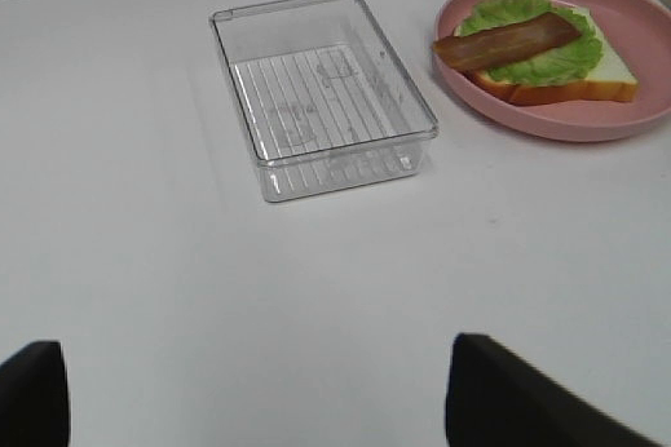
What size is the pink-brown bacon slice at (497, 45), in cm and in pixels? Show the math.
Actual span ≈ 11.9 cm
Edges: (441, 59), (573, 27)
Span in pixels = √((573 − 441)² + (59 − 27)²) = 136 px
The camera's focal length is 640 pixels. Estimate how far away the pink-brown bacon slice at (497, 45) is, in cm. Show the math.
Depth = focal length × actual span / span in pixels = 640 × 11.9 / 136 = 56.0 cm
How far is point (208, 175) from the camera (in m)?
0.49
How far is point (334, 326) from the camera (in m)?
0.40
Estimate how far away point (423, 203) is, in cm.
46.8
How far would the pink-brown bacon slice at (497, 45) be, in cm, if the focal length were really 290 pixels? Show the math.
Depth = focal length × actual span / span in pixels = 290 × 11.9 / 136 = 25.4 cm
